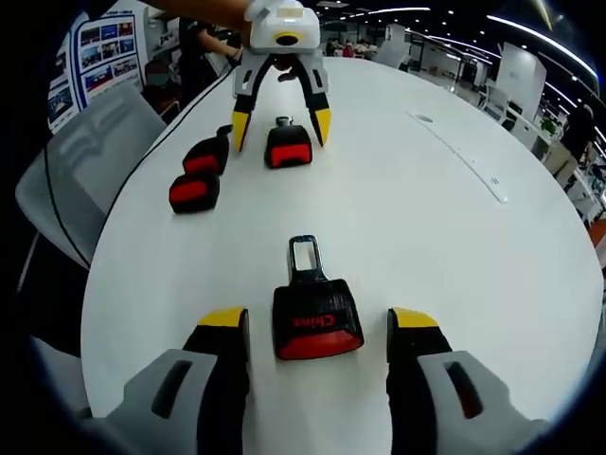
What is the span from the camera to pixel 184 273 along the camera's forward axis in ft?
0.50

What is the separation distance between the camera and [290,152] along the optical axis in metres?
0.21

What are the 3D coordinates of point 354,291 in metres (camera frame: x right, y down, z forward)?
(0.034, 0.051, 0.143)

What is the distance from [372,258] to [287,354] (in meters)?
0.10

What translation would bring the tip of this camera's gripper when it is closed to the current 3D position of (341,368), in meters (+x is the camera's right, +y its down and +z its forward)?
(0.017, 0.036, -0.017)

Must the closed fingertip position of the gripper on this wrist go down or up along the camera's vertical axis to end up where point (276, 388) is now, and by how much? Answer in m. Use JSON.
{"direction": "down", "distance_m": 0.048}

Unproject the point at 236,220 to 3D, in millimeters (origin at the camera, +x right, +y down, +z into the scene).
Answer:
(-72, -3, 187)

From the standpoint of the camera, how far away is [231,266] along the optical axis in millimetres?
157

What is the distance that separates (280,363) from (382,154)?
264mm

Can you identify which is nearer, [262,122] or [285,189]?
[285,189]

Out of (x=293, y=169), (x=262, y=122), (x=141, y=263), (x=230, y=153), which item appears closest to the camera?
(x=141, y=263)

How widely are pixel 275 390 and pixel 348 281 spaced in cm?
9.9

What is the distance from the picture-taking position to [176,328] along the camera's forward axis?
0.12 m

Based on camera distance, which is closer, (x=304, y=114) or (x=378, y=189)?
(x=378, y=189)

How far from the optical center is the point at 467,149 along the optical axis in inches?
11.40

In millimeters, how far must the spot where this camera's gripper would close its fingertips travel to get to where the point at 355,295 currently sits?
35

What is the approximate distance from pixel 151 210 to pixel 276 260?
18.9cm

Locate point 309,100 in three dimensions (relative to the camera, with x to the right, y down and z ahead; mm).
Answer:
(-1, -153, 217)

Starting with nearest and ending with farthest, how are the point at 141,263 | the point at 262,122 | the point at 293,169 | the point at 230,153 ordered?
the point at 141,263 → the point at 293,169 → the point at 230,153 → the point at 262,122

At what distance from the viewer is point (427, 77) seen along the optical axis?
3461 mm

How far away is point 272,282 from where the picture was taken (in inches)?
5.87

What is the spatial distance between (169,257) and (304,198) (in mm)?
152

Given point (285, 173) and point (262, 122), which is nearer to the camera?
point (285, 173)

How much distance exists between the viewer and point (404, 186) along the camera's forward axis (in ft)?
0.70

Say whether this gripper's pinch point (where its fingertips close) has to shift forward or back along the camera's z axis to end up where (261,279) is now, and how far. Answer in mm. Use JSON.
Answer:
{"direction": "forward", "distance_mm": 25}

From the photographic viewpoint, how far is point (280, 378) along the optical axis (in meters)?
0.10

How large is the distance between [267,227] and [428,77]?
231.91 inches
